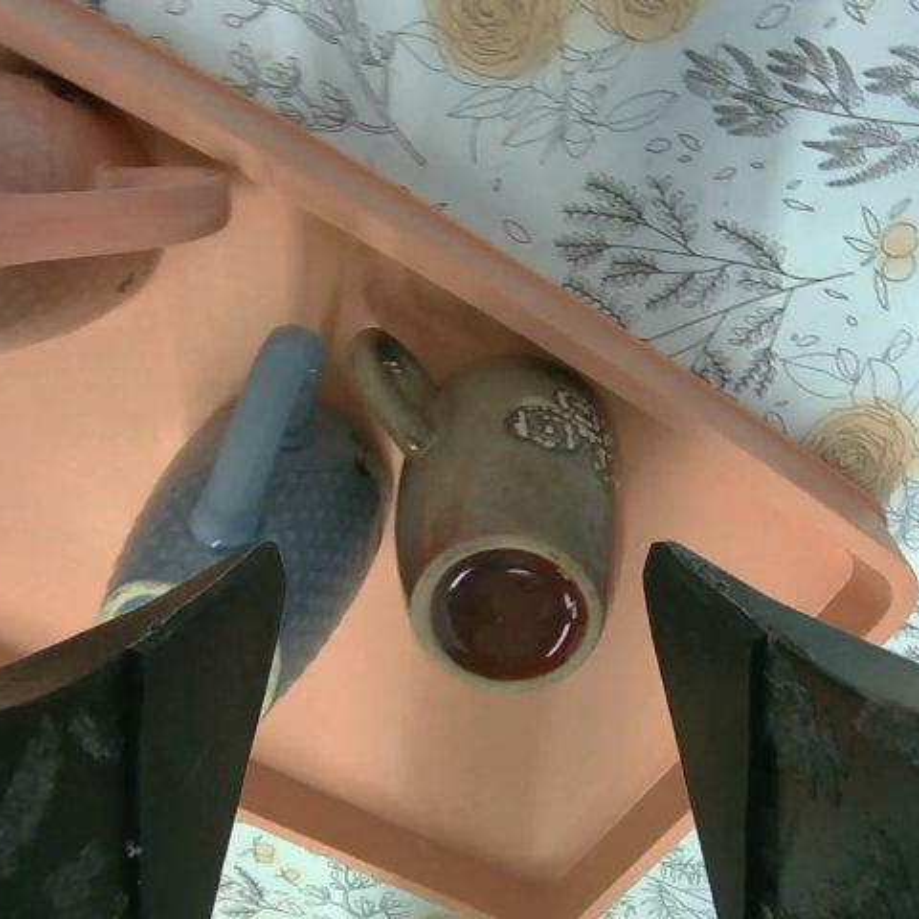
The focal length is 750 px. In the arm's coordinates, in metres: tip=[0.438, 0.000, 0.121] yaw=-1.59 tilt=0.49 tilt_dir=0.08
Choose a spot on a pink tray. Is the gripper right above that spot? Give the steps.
Pink tray: pixel (2, 473)
Where the gripper would land: (460, 549)
Error right in the image ≈ -0.164 m
Error up in the image ≈ -0.023 m, ignoring height (the point only appears above the landing spot because of the viewpoint)
Image right, in the arm's axes = (cos(yaw), sin(yaw)) = (cos(-1.59), sin(-1.59)) = (-0.019, -1.000)
Image up, in the arm's axes = (-sin(yaw), cos(yaw)) = (1.000, -0.019)
Move = error right × image right + error up × image up = -0.164 × (-0.019, -1.000) + (-0.023) × (1.000, -0.019) = (-0.020, 0.164) m
Target = tip + move = (0.438, 0.000) + (-0.020, 0.164) = (0.418, 0.164) m
Distance to move = √((-0.020)² + 0.164²) = 0.165 m
Lined up (within 0.02 m)? 0.165 ≥ 0.02, so no
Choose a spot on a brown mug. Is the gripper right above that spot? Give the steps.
Brown mug: pixel (508, 489)
Where the gripper would land: (460, 549)
Error right in the image ≈ 0.010 m
Error up in the image ≈ 0.008 m
Image right, in the arm's axes = (cos(yaw), sin(yaw)) = (cos(-1.59), sin(-1.59)) = (-0.019, -1.000)
Image up, in the arm's axes = (-sin(yaw), cos(yaw)) = (1.000, -0.019)
Move = error right × image right + error up × image up = 0.010 × (-0.019, -1.000) + 0.008 × (1.000, -0.019) = (0.008, -0.010) m
Target = tip + move = (0.438, 0.000) + (0.008, -0.010) = (0.446, -0.010) m
Distance to move = √(0.008² + (-0.010)²) = 0.013 m
Lined up (within 0.02 m)? 0.013 < 0.02, so yes
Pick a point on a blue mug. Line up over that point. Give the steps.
Blue mug: pixel (278, 470)
Where the gripper would land: (460, 549)
Error right in the image ≈ -0.050 m
Error up in the image ≈ 0.000 m
Image right, in the arm's axes = (cos(yaw), sin(yaw)) = (cos(-1.59), sin(-1.59)) = (-0.019, -1.000)
Image up, in the arm's axes = (-sin(yaw), cos(yaw)) = (1.000, -0.019)
Move = error right × image right + error up × image up = -0.050 × (-0.019, -1.000) + 0.000 × (1.000, -0.019) = (0.001, 0.050) m
Target = tip + move = (0.438, 0.000) + (0.001, 0.050) = (0.439, 0.050) m
Distance to move = √(0.001² + 0.050²) = 0.050 m
Lined up before moving (within 0.02 m)? 0.050 ≥ 0.02, so no
